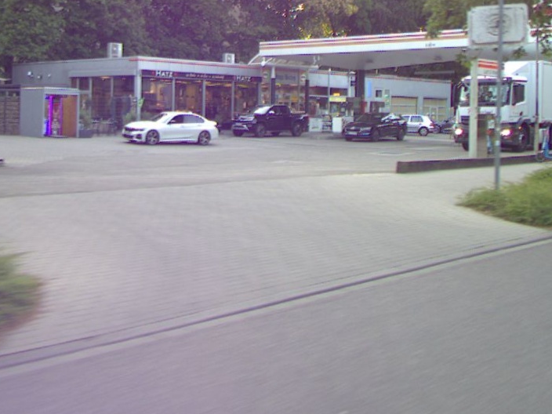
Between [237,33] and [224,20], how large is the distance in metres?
5.62

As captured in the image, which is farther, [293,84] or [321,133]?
[293,84]

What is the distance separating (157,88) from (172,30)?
11144 mm

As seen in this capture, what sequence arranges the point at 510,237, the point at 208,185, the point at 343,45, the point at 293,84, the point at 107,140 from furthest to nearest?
the point at 293,84 → the point at 343,45 → the point at 107,140 → the point at 208,185 → the point at 510,237

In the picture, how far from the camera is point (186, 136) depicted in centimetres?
3510

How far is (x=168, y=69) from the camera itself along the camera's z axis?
42.9 m

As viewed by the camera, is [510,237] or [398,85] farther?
[398,85]

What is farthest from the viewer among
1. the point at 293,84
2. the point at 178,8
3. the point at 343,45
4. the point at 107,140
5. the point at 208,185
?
the point at 178,8

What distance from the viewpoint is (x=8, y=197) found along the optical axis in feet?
37.7

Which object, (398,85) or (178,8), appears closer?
(398,85)

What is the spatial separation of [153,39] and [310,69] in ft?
69.6

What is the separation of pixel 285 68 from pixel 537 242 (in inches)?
1647

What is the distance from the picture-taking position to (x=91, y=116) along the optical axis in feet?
120

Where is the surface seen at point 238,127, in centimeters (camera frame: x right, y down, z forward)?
(-215, -435, 4426)

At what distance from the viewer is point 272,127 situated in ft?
147

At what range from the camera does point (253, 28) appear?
72.6 metres

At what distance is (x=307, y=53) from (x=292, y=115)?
12.0ft

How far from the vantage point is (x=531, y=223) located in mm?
11906

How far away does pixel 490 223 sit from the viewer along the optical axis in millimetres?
11525

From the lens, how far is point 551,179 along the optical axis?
15.0 metres

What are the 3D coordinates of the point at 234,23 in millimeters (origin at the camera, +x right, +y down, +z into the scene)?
(-3930, -16701, 72779)

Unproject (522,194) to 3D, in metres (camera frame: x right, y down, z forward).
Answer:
(3.75, -0.24, 12.99)

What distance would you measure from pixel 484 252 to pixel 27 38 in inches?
1878
